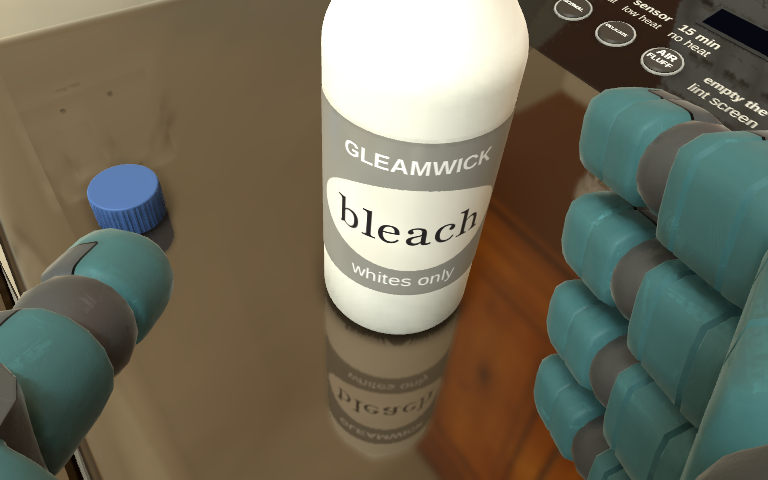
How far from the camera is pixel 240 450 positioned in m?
0.251

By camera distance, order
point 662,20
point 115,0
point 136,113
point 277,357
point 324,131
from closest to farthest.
point 324,131, point 277,357, point 136,113, point 662,20, point 115,0

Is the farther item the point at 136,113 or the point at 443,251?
the point at 136,113

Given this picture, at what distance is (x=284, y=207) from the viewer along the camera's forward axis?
13.56 inches

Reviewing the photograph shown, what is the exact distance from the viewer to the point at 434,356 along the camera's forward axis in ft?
0.938

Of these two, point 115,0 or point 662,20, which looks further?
point 115,0

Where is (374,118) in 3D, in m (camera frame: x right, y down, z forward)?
(-0.003, -0.040, 0.198)

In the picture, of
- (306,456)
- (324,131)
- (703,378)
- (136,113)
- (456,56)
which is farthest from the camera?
(136,113)

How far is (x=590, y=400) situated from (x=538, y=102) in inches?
11.61

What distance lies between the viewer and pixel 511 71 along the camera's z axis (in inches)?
7.65

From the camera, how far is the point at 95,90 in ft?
1.330

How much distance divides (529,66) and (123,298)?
38.3 cm

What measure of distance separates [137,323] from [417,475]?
143mm

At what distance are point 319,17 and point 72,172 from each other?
23.3 cm

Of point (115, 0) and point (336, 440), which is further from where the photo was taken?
point (115, 0)

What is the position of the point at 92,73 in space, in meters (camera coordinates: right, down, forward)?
(-0.201, -0.115, 0.418)

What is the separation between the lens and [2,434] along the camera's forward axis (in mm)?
101

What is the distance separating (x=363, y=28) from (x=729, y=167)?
0.117 metres

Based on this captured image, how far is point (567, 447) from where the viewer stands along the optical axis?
17.8 cm

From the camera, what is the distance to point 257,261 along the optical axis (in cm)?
31.7

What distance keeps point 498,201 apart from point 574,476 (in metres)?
0.162

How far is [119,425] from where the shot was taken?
255 mm

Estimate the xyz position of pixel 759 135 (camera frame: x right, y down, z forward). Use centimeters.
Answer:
(7.1, -2.0, 11.4)
